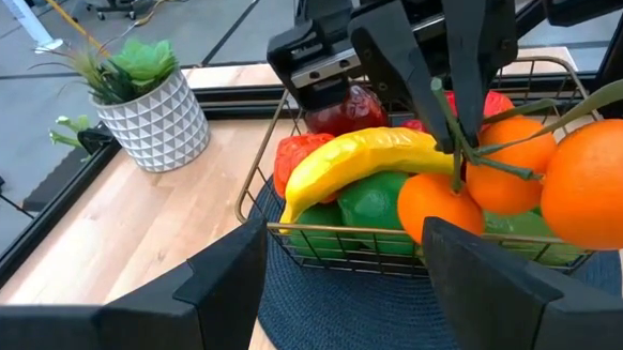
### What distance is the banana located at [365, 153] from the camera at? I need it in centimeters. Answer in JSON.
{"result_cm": 26.4}

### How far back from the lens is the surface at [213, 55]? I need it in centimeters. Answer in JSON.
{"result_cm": 284.5}

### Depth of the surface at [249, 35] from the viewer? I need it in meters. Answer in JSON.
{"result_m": 2.987}

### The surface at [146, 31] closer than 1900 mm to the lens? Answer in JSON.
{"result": false}

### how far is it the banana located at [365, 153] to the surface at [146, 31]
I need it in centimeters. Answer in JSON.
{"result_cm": 397.7}

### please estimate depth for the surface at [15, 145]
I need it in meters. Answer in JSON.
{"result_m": 2.422}

